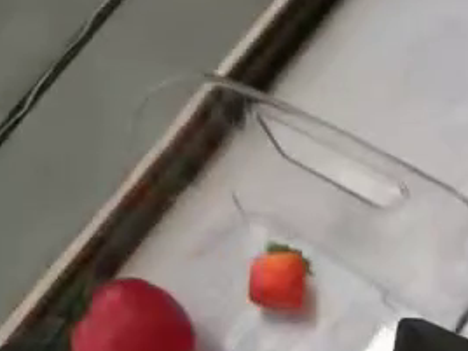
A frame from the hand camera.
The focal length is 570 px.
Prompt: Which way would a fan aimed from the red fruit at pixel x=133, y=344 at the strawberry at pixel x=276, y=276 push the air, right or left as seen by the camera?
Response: Right.

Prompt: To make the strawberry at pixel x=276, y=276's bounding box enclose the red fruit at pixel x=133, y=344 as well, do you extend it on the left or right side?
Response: Left.

